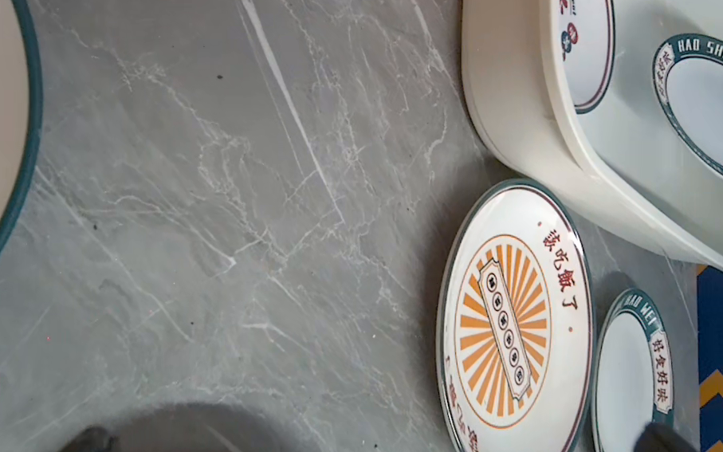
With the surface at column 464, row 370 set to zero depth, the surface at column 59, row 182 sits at -6.2in.
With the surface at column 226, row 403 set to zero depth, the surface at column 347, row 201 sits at 1.9in.
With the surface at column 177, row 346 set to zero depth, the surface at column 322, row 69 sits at 2.1in.
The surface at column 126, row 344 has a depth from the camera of 8.9in.
